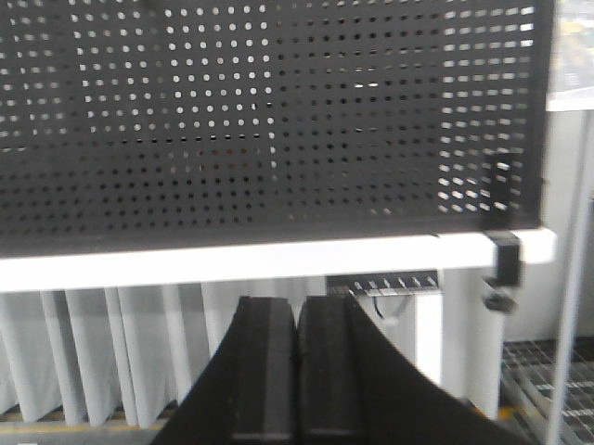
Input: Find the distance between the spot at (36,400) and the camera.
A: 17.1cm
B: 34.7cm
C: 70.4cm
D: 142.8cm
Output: D: 142.8cm
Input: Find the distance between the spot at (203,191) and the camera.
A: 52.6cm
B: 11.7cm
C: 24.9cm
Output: A: 52.6cm
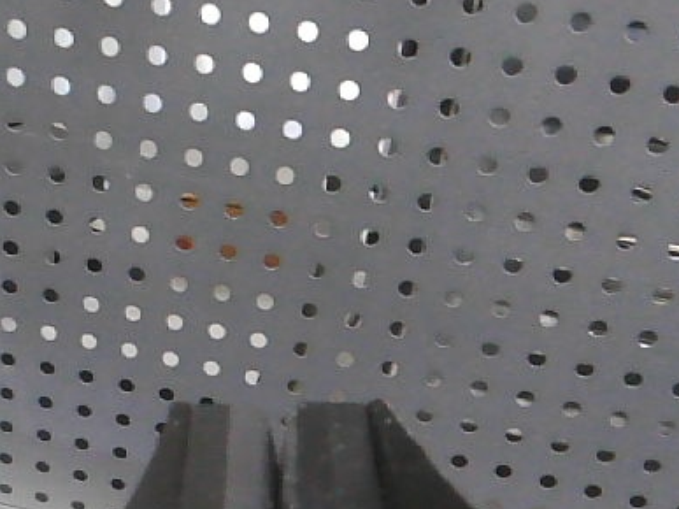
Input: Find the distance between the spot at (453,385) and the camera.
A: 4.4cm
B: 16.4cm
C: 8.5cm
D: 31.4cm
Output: D: 31.4cm
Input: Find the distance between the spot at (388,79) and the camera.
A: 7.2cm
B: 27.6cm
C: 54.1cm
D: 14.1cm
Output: B: 27.6cm
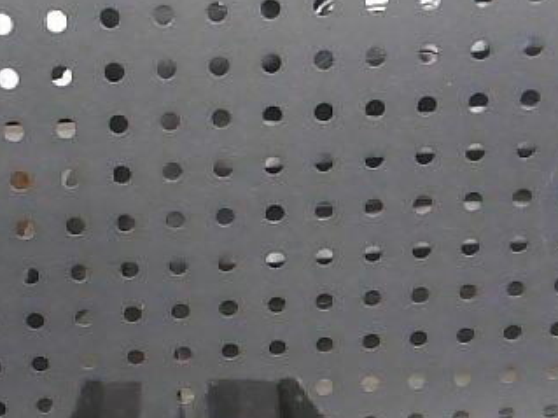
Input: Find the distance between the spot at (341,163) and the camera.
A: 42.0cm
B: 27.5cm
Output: B: 27.5cm
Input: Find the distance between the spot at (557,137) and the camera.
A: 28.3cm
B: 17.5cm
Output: A: 28.3cm
